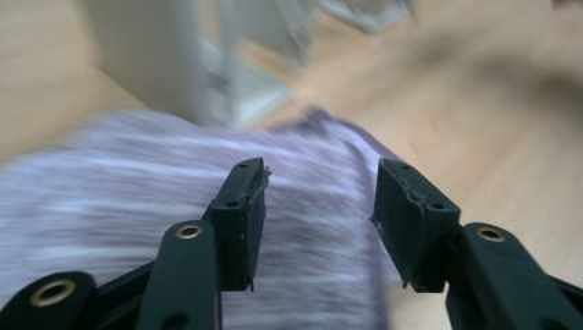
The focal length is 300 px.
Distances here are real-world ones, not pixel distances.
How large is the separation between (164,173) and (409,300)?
14.0cm

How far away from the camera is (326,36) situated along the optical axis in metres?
0.28

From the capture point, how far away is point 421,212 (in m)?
0.07

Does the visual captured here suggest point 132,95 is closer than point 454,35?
Yes

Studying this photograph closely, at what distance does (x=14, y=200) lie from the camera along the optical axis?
0.490 ft

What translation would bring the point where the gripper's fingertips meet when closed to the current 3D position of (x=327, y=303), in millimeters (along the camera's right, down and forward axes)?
(6, 59, 19)

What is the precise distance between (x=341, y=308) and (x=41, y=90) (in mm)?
235

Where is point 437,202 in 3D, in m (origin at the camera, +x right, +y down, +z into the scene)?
(0.036, 0.009, 0.074)

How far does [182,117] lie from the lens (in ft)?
0.65

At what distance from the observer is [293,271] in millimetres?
138

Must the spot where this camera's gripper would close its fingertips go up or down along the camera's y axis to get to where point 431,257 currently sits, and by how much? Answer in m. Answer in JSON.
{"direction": "down", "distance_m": 0.021}

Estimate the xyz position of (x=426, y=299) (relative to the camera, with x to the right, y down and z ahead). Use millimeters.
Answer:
(60, 60, 133)

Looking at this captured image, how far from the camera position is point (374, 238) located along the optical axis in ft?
0.48

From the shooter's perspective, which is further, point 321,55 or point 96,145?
point 321,55

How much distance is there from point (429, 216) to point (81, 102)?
0.725 feet

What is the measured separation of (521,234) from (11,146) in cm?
29.0

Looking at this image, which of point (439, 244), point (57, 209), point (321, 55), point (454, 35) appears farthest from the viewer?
point (454, 35)

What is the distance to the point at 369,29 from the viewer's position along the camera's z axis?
0.971 feet

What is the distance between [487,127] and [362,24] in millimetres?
161

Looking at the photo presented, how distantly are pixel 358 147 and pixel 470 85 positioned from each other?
0.13 metres

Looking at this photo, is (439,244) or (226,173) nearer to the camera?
(439,244)

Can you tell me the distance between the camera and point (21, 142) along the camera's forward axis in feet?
0.57

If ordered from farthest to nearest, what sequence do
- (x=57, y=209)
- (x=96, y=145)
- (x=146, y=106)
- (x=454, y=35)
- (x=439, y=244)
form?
(x=454, y=35) → (x=146, y=106) → (x=96, y=145) → (x=57, y=209) → (x=439, y=244)

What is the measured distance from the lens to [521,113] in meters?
0.23

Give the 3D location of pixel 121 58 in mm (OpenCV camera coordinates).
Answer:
(-113, -71, 196)

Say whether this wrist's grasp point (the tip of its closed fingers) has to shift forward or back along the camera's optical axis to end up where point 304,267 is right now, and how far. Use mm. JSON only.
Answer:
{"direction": "forward", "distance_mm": 29}

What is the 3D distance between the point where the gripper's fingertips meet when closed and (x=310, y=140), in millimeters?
82
